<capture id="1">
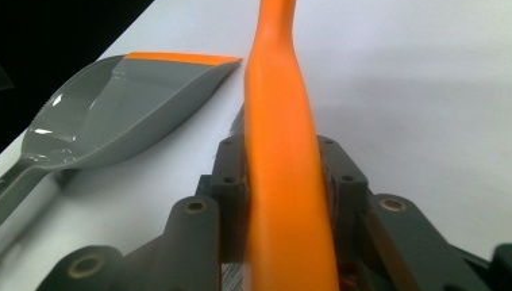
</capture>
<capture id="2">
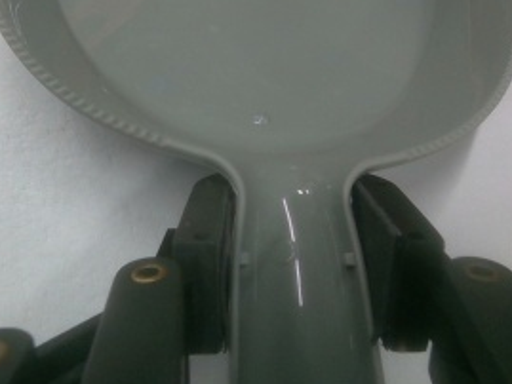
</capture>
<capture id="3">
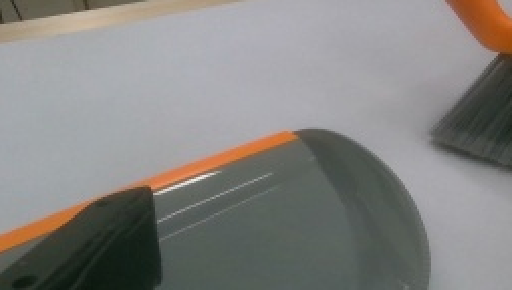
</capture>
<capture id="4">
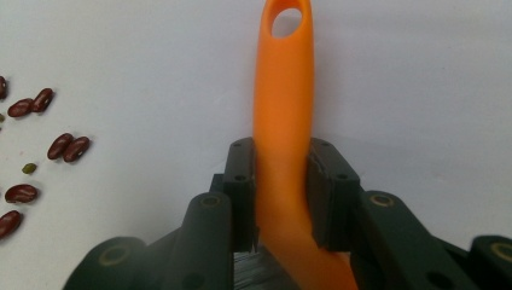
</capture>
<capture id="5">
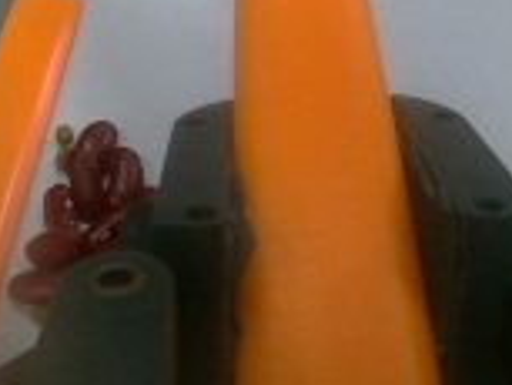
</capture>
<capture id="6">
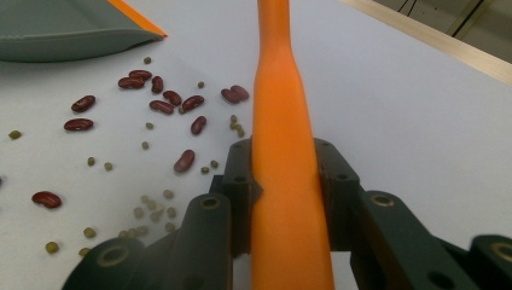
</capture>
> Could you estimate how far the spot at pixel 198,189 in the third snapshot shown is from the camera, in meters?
0.22 meters
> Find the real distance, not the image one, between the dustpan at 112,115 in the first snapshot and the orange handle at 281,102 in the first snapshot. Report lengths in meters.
0.23 meters
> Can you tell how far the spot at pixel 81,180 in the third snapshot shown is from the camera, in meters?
0.24 meters
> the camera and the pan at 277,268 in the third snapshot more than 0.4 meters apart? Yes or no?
no
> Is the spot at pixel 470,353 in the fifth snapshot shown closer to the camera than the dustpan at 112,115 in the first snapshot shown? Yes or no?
yes
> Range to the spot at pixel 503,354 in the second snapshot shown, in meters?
0.05 meters
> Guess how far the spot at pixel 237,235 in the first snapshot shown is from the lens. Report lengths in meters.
0.08 meters
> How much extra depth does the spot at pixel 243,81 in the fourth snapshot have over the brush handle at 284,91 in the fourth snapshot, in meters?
0.04 meters
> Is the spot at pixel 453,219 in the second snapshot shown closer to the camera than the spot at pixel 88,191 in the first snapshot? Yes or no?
yes
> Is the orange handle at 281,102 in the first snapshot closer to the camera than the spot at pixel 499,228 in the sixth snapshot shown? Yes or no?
yes
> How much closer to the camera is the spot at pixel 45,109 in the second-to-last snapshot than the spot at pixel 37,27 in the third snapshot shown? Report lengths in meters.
0.27 meters
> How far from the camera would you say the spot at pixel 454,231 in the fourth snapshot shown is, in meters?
0.09 meters
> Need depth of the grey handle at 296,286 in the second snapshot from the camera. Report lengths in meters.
0.08 meters
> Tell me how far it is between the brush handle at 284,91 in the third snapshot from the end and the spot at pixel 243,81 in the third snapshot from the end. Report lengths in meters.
0.05 meters
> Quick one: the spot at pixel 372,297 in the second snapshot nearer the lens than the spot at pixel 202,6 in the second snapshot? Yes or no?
yes
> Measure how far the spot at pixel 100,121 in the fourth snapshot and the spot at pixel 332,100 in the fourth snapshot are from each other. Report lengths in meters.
0.12 meters
